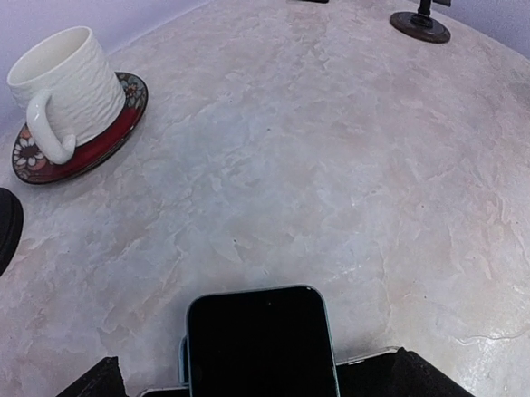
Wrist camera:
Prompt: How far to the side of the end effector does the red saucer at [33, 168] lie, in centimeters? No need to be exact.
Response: To be in line with the red saucer at [33, 168], the fingertips should slide 22cm left.

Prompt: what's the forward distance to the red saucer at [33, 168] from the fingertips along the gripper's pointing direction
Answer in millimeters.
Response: Along the gripper's pointing direction, the red saucer at [33, 168] lies ahead of the fingertips by 193mm.

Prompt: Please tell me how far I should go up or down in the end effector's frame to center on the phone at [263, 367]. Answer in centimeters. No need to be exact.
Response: The up/down move of the end effector in its own frame that lines it up with the phone at [263, 367] is 4cm down.

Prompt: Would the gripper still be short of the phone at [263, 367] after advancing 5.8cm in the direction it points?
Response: no

